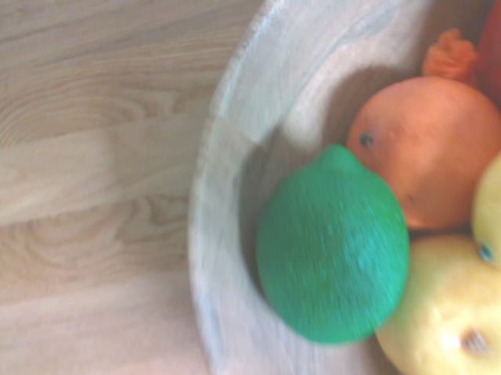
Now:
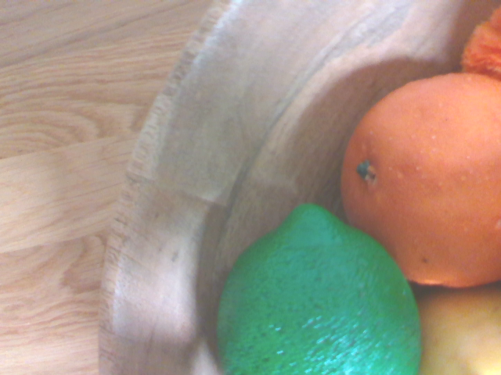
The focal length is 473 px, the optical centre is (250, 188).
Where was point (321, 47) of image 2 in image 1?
[335, 34]
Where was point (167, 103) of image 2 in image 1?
[236, 63]
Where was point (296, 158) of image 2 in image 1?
[315, 120]
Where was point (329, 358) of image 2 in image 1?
[350, 241]
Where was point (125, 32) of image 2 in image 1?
[167, 33]
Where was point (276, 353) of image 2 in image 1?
[312, 241]
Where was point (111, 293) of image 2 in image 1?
[198, 197]
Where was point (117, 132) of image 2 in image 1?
[161, 113]
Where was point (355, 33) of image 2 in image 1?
[357, 27]
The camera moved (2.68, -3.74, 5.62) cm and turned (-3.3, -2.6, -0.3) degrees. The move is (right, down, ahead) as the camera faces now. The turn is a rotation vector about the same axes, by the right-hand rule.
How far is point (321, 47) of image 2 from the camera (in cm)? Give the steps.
In image 1: (335, 34)
Lens distortion: small
With the camera's turn undone = (335, 34) rotated by (3.3, 2.6, 0.3) degrees = (360, 2)
Disparity in y = 2 - 47 = -45 px
Pixels from centre = 2 - 188 = -186 px
Depth = (focal length * move down - pixels from centre * move ahead) / disparity = (473 * (-3.74) - (-186) * 5.62) / (-45) = (-1769.02 - (-1045.32)) / (-45) = -723.7 / (-45) = 16.1 cm
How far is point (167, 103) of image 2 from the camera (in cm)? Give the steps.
In image 1: (236, 63)
Lens distortion: small
With the camera's turn undone = (236, 63) rotated by (3.3, 2.6, 0.3) degrees = (258, 33)
Disparity in x = 258 - 167 = 91 px
Pixels from centre = 258 - 250 = 8 px
Depth = (focal length * move right - pixels from centre * move ahead) / disparity = (473 * 2.68 - 8 * 5.62) / 91 = (1267.64 - 44.96) / 91 = 1222.68 / 91 = 13.4 cm
